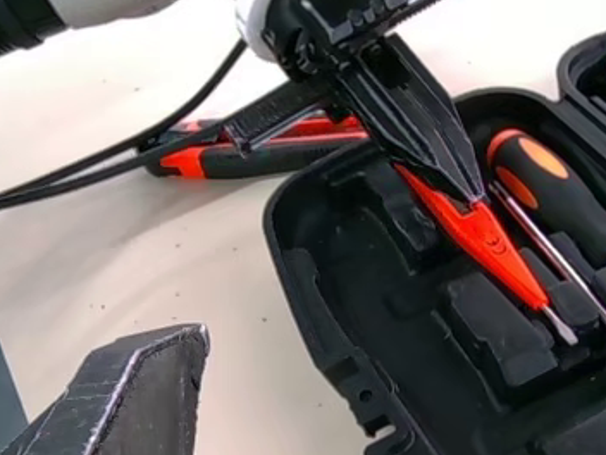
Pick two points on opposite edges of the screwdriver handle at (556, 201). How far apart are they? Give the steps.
Physical span ≈ 2.3 cm
Endpoints: (539, 220), (579, 178)
Span in the image = √((579 - 539)² + (220 - 178)²) = 58 px
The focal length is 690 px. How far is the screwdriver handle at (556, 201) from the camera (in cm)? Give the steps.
Depth = focal length × physical span / span in the image = 690 × 2.3 / 58 = 27.4 cm
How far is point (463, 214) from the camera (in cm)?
26.6
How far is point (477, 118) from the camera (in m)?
0.315
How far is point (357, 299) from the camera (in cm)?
28.0
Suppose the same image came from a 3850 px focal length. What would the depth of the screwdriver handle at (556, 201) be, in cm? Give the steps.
Depth = focal length × physical span / span in the image = 3850 × 2.3 / 58 = 152.7 cm
